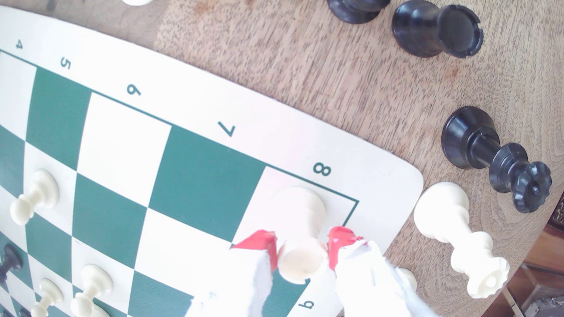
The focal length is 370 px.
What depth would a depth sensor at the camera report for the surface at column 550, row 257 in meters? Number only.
0.993

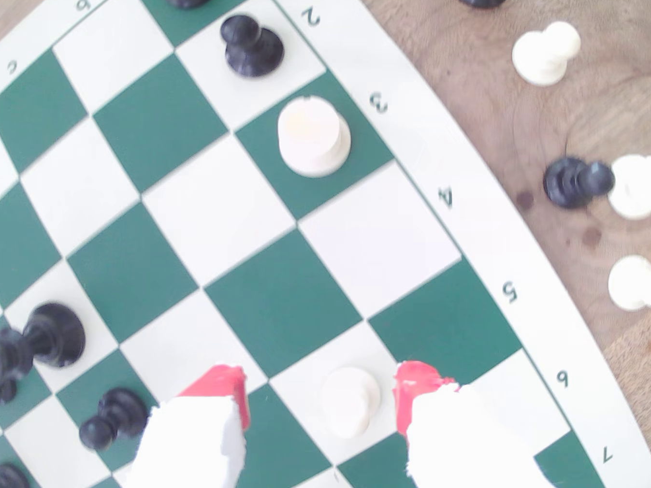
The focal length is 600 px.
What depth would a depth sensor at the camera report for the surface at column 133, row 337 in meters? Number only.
0.191

